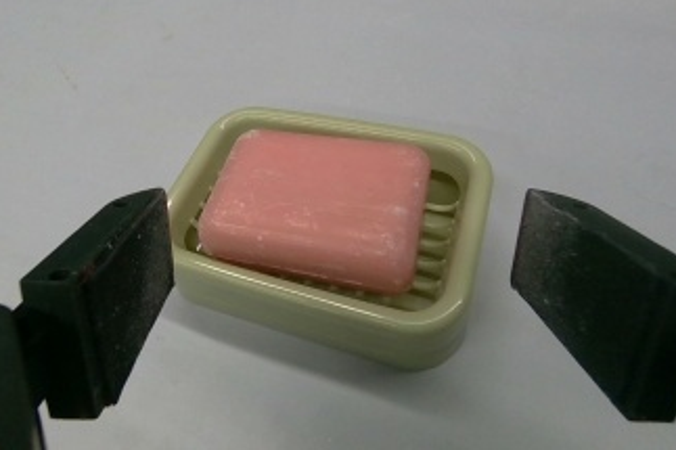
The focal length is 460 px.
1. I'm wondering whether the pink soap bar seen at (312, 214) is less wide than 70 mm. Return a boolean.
true
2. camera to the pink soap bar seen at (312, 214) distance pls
153 mm
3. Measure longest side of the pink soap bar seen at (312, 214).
73 mm
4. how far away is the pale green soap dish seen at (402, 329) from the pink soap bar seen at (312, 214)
46 mm
